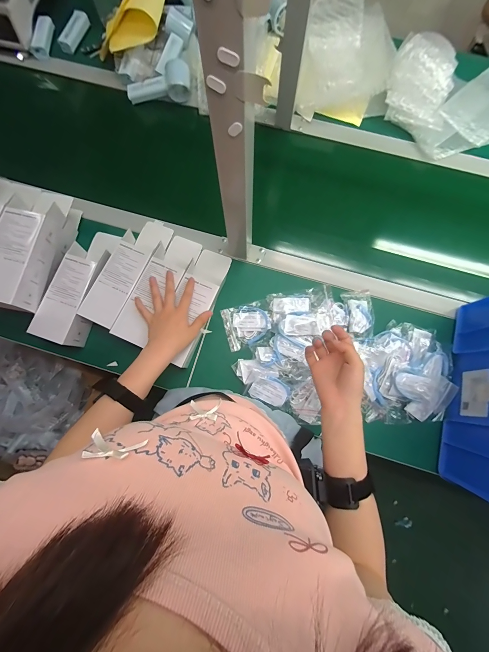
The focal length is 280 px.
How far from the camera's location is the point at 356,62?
0.611 metres

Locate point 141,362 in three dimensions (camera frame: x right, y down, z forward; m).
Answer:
(-0.162, 0.057, 0.441)

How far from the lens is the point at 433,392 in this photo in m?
0.497

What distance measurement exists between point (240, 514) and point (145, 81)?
0.880 metres

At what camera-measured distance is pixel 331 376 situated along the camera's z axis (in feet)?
1.310

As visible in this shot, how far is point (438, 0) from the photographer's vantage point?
0.968 metres

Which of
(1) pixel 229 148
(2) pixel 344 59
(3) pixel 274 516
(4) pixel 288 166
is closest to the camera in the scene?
(3) pixel 274 516

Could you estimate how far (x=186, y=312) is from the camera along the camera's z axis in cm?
48.9

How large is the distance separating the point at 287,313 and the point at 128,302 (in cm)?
30.3

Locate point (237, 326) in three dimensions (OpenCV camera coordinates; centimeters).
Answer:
(-1.5, 0.1, 56.7)

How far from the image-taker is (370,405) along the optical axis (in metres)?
0.532

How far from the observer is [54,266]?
0.537 meters

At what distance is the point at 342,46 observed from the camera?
629 millimetres

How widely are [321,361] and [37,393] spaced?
1.085m

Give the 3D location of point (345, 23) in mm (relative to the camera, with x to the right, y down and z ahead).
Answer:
(220, -658, 609)

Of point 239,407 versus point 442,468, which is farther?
point 442,468

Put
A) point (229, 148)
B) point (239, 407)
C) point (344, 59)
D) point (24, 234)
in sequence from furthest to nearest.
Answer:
point (344, 59) → point (24, 234) → point (239, 407) → point (229, 148)

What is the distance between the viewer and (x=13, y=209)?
484 mm

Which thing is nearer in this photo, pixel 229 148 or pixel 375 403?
pixel 229 148

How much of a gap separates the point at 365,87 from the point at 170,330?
66.1 centimetres

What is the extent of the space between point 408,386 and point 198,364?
1.284ft

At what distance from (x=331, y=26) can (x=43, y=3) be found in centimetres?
72.7
